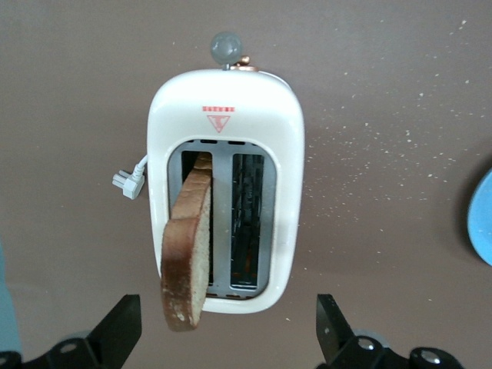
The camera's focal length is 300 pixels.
If the end effector wanted to touch the blue plate @ 480,205, how should it shift along each of its own axes? Roughly is fine. Tell me briefly.
Answer:
311 millimetres right, 20 millimetres up and 222 millimetres forward from the fingertips.
